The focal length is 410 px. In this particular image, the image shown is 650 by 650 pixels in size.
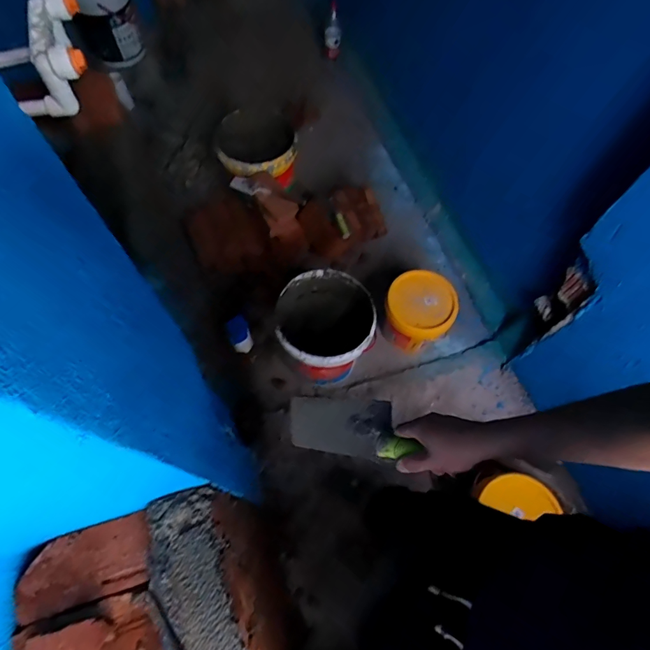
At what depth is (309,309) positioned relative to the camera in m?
1.42

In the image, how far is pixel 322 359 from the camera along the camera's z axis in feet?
3.95

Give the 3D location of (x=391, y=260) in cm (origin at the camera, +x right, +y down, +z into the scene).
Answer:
(26.8, -25.8, 165.8)

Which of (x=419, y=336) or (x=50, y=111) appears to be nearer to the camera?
(x=50, y=111)

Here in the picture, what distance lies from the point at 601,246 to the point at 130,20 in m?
2.30

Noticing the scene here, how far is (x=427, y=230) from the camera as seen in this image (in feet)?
6.00

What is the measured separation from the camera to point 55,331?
0.31 m

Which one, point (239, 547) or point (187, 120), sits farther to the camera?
point (187, 120)

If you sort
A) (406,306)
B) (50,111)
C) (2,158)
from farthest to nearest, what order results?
(406,306), (50,111), (2,158)

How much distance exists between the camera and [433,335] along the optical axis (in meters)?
1.38

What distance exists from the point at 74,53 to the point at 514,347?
1.48m

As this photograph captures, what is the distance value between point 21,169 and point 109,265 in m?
0.16

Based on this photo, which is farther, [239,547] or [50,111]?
[239,547]

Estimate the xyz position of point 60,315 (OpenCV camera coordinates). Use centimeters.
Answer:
(-20.7, -0.7, 32.2)

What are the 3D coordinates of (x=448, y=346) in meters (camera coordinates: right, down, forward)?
(0.486, 0.086, 1.616)

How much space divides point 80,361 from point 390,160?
1890mm

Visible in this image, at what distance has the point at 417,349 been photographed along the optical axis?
1.55 m

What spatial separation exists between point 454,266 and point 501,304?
0.845ft

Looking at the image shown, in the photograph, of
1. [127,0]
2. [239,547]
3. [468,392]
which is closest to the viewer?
[239,547]

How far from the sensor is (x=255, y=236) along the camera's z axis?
1679 millimetres

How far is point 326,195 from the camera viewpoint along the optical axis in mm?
1629

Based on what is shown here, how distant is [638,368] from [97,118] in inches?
51.59

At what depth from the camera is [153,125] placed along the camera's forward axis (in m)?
1.87
